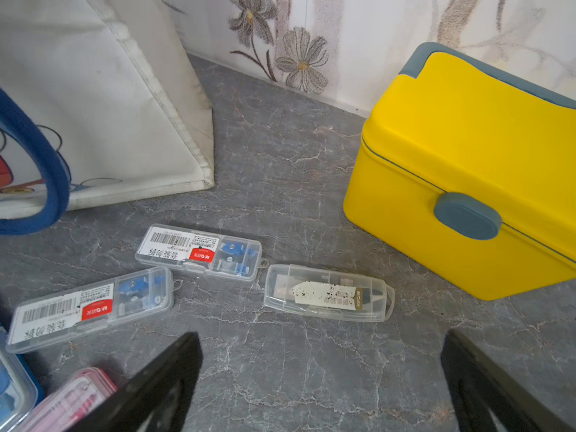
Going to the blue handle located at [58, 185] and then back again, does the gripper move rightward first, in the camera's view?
no
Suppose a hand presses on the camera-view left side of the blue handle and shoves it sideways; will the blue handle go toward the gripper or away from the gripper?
toward the gripper
